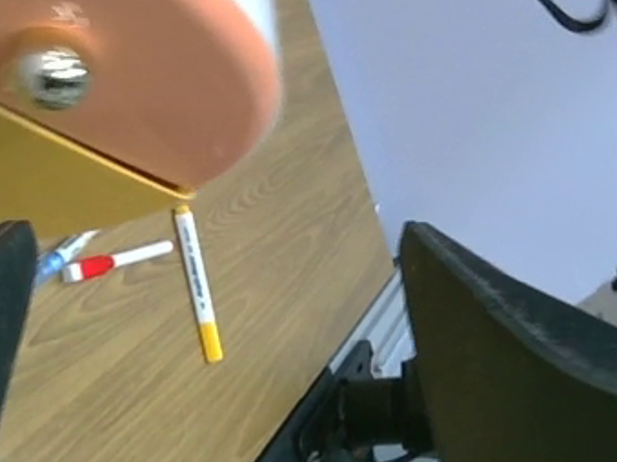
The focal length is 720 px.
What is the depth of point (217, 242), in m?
0.604
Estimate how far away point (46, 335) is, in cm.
42.5
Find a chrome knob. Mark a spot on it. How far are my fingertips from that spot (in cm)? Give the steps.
Where the fingertips would meet: at (214, 235), depth ≈ 14.9 cm
Chrome knob: at (51, 77), depth ≈ 17.7 cm
Forward = object depth − fingertip depth = 17.7 − 14.9 = 2.8 cm
Right of the fingertips ≈ -4.2 cm
Down from the fingertips ≈ -3.6 cm
Total distance = √(forward² + right² + down²) = √(2.8² + (-4.2)² + (-3.6)²) = 6.2 cm
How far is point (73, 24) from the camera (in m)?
0.177
